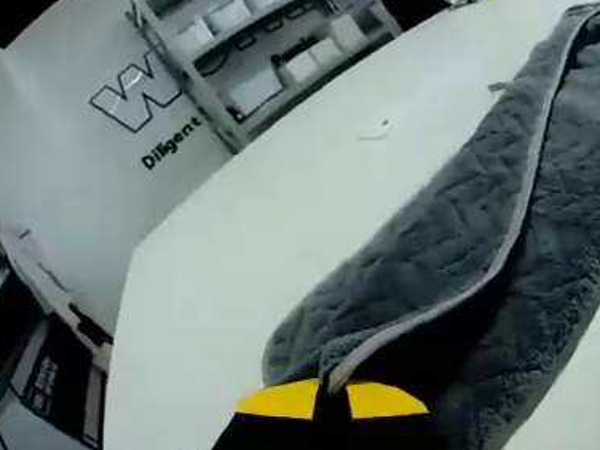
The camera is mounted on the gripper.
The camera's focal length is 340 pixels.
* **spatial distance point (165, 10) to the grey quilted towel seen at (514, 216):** 2.78 m
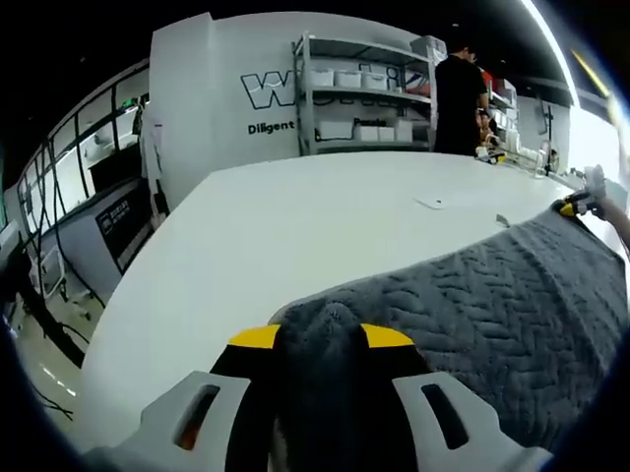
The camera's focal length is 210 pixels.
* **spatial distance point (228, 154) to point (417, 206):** 2.26 m
